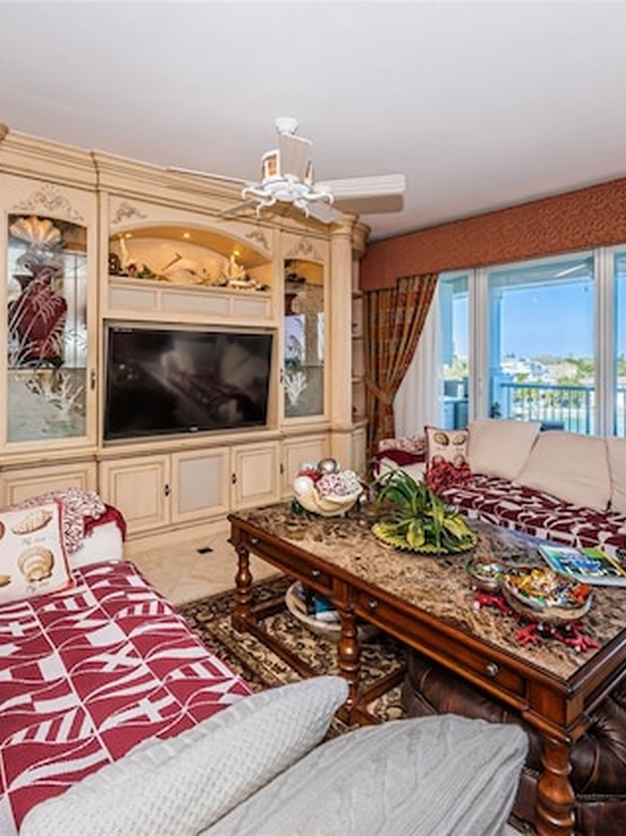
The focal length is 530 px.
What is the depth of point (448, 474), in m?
3.811
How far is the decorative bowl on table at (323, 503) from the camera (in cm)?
240.8
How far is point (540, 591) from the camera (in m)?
1.509
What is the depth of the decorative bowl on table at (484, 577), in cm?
171.4
